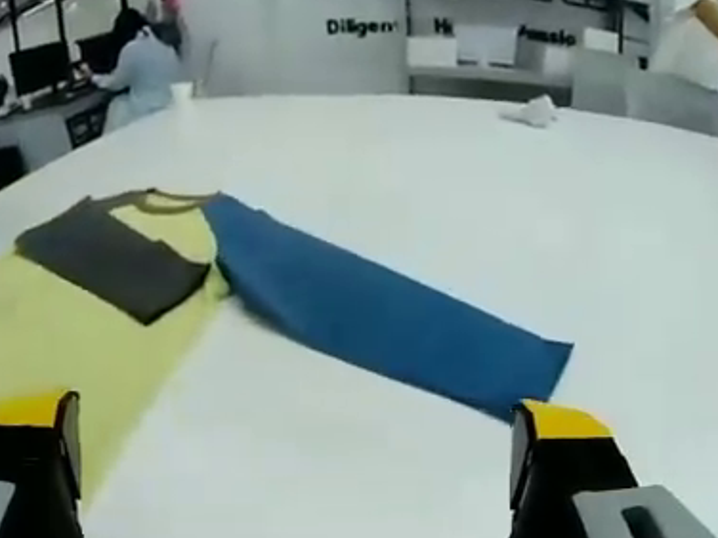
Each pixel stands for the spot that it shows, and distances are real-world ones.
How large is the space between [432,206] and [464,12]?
238.5 cm

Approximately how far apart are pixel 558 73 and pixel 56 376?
2.369 meters

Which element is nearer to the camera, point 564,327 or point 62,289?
point 564,327

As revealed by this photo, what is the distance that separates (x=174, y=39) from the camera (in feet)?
6.980

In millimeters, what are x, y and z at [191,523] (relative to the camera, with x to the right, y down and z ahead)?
(-84, 147, 180)

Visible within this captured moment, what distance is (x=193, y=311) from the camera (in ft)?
1.085

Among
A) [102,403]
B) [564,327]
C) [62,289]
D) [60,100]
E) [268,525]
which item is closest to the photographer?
[268,525]

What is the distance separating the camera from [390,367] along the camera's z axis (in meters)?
0.285

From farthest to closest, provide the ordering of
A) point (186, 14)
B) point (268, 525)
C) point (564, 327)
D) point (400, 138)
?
point (186, 14) → point (400, 138) → point (564, 327) → point (268, 525)

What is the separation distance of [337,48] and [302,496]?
9.131 ft

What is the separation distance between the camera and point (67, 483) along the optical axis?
0.217 ft

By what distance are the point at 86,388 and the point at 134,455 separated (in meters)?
0.078

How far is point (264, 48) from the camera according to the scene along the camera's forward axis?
7.654ft

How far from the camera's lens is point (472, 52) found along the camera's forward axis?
2.030m

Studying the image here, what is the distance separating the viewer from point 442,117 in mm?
855

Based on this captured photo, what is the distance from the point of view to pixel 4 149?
5.873ft

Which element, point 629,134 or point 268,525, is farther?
point 629,134

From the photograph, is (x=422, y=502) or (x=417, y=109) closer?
(x=422, y=502)

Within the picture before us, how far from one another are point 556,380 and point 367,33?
267.5cm

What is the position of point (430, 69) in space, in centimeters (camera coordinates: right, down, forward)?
(41.3, -103.3, 193.6)

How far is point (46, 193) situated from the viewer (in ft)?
1.862

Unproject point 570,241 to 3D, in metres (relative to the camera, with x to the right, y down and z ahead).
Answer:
(0.244, -0.024, 0.419)

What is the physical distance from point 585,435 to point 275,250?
0.355m
